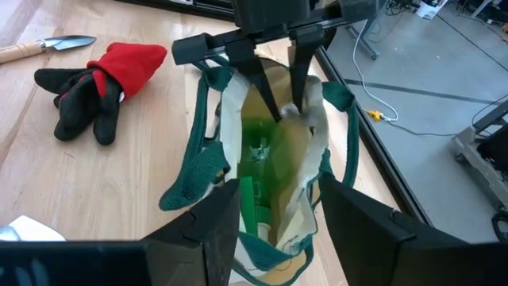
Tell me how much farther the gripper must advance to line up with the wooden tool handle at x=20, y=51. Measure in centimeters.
27.4
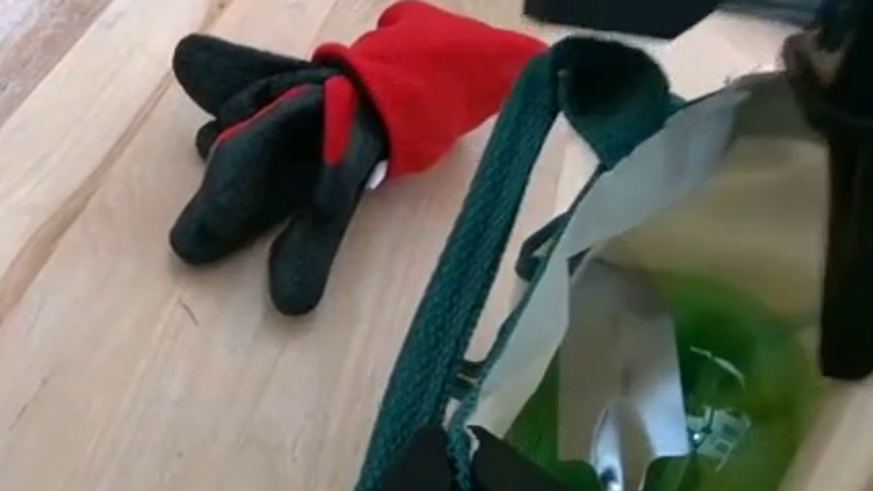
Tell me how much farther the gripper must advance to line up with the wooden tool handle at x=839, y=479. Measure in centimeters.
4.9
